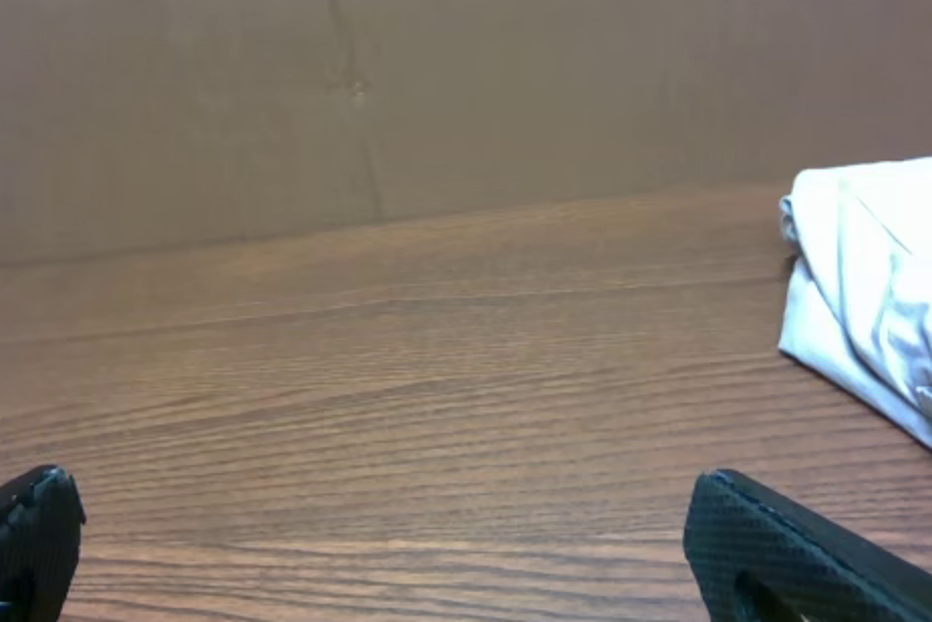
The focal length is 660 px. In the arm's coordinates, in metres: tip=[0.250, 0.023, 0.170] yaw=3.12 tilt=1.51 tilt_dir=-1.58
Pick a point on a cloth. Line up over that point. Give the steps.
Cloth: at (908, 294)
Going straight down, the gripper lands: below the picture
Offset right in the picture ≈ 0.231 m
Offset up in the picture ≈ 0.198 m
Picture right, in the arm's axes = (cos(yaw), sin(yaw)) = (cos(3.12), sin(3.12)) = (-1.000, 0.022)
Picture up, in the arm's axes = (-sin(yaw), cos(yaw)) = (-0.022, -1.000)
Move = offset right · picture right + offset up · picture up = 0.231 · (-1.000, 0.022) + 0.198 · (-0.022, -1.000) = (-0.235, -0.193) m
Goal = tip + move = (0.250, 0.023) + (-0.235, -0.193) = (0.015, -0.170) m
Length of the move = √((-0.235)² + (-0.193)²) = 0.304 m
Lined up already (within 0.02 m)? 0.304 ≥ 0.02, so no
